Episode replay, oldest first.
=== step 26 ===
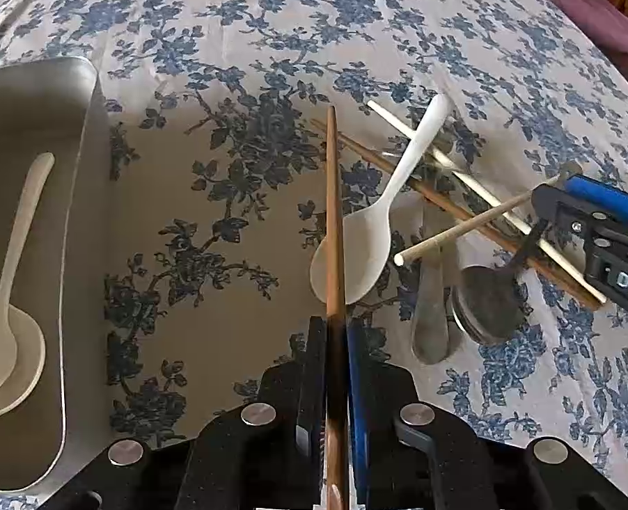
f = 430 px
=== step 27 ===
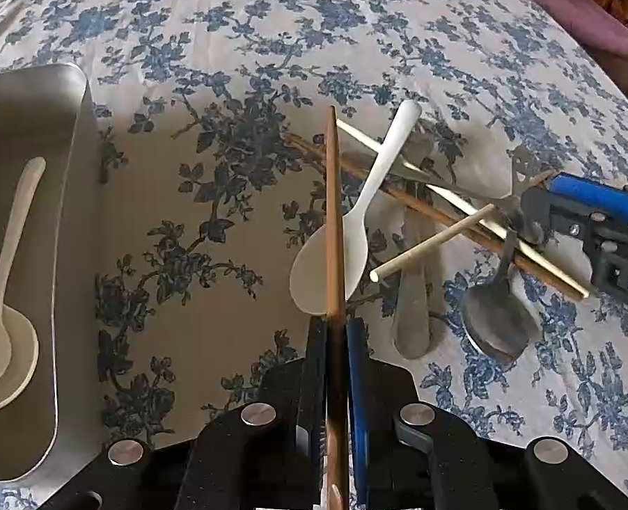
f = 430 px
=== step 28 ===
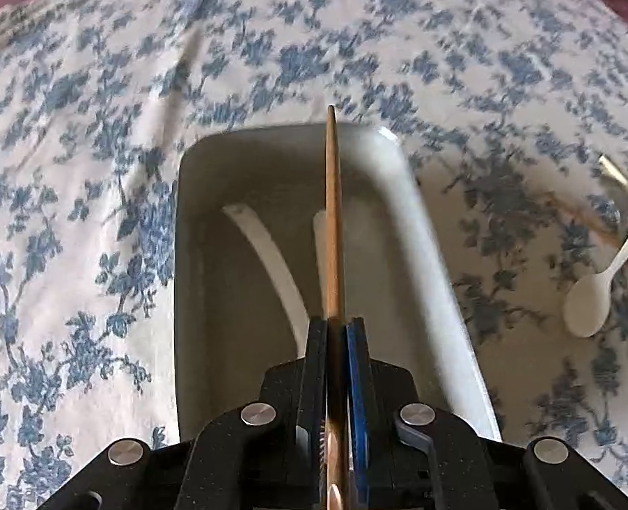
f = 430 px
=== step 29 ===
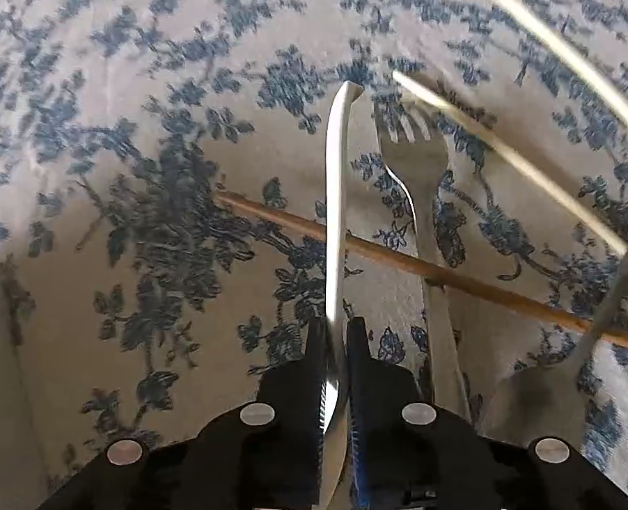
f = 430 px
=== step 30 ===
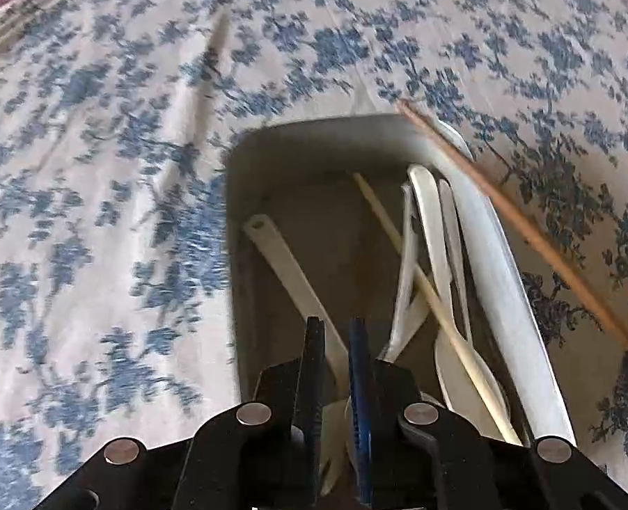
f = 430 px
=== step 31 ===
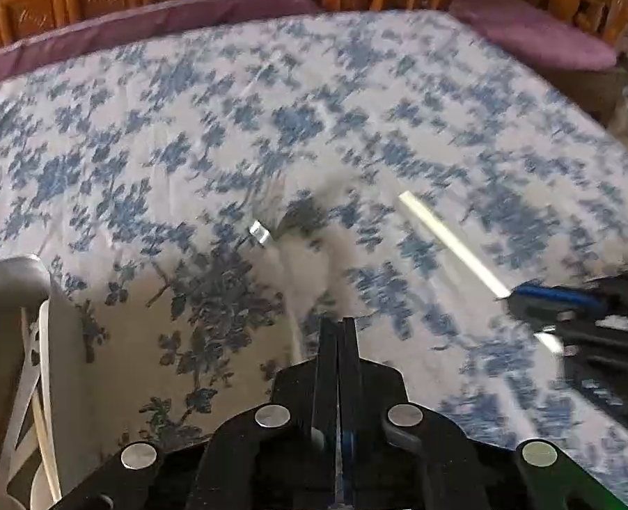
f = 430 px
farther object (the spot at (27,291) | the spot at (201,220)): The spot at (201,220).
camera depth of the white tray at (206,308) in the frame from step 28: 232 mm.
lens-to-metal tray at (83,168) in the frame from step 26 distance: 163 mm.
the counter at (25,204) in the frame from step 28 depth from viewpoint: 266 mm.
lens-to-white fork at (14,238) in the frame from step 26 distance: 178 mm.
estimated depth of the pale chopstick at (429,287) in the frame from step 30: 207 mm.
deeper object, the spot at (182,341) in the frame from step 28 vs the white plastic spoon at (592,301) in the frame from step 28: The white plastic spoon at (592,301) in the frame from step 28.
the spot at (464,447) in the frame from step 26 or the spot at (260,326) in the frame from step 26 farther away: The spot at (260,326) in the frame from step 26.
